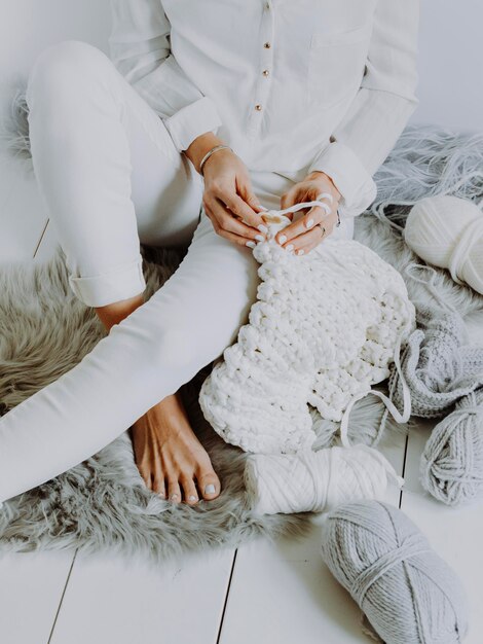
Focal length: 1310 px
The ball of gray yarn @ (394, 574) is approximately 0.10 metres in width.
The length of the ball of white yarn @ (317, 479) is about 0.17 metres.
A gripper closing on the ball of white yarn @ (317, 479) needs an opening of about 0.07 metres.
The real-world length of the ball of gray yarn @ (394, 574) comes to approximately 0.19 metres.
The ball of gray yarn @ (394, 574) sits 1.37 metres from the camera.
